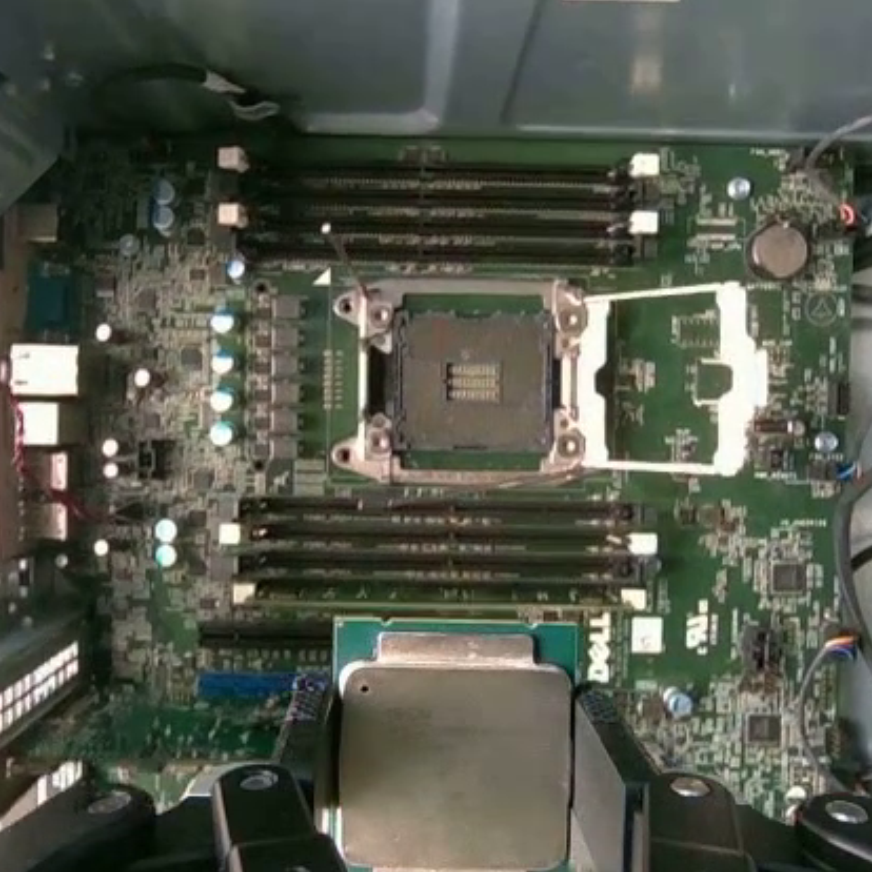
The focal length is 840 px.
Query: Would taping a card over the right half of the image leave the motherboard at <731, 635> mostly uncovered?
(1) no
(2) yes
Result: 1
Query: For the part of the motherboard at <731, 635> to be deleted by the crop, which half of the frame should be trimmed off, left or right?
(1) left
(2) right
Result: 2
